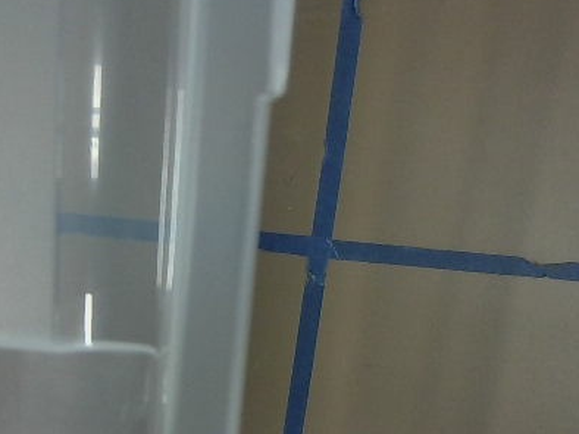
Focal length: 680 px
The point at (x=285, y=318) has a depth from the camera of 13.3 inches.
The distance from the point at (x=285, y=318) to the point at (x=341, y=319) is 1.1 inches.
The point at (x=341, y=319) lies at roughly 13.4 inches from the camera.
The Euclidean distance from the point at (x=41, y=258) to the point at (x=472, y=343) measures 8.5 inches.
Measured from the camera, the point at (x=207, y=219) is 12.6 inches away.
